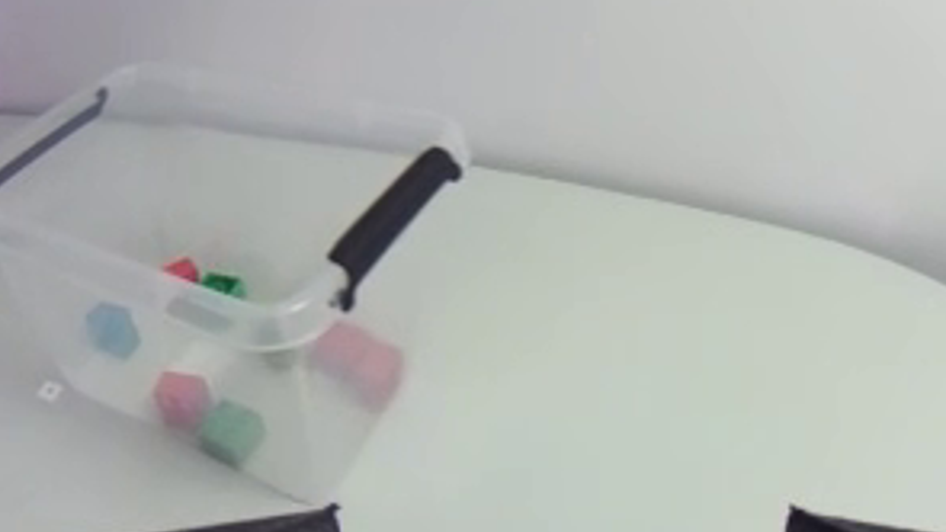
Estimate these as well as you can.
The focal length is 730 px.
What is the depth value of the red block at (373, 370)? 42.3cm
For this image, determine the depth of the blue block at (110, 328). 34.8cm
